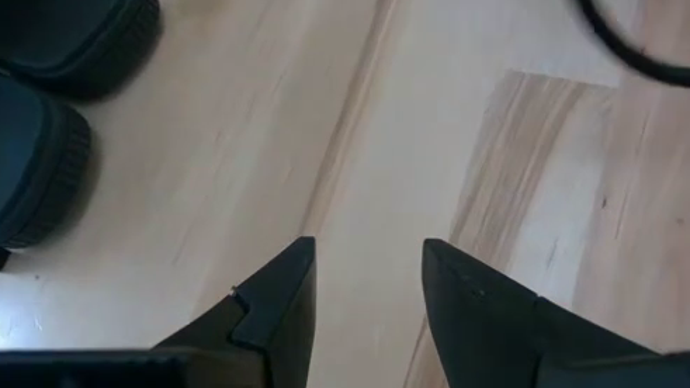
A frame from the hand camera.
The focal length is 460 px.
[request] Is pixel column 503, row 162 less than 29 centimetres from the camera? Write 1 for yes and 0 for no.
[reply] 1
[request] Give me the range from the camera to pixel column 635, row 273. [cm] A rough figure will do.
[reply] 15 centimetres
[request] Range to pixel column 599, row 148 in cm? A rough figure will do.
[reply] 17 centimetres
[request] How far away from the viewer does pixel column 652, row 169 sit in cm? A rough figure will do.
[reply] 16 centimetres
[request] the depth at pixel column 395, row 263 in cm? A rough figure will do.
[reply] 17 centimetres
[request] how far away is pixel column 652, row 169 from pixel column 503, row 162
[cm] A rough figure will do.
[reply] 5 centimetres
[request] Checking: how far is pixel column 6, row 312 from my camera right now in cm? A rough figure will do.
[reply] 20 centimetres
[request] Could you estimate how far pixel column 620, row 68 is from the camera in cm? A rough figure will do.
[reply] 18 centimetres
